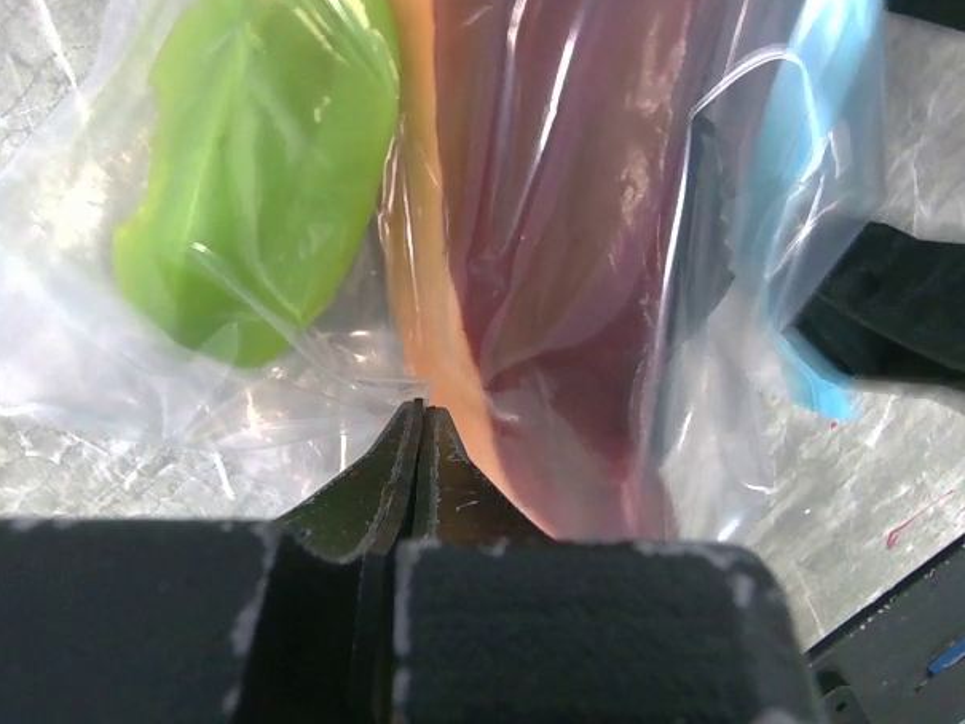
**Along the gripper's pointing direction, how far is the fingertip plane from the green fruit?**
2.1 inches.

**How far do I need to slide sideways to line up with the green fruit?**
Left 1.6 inches.

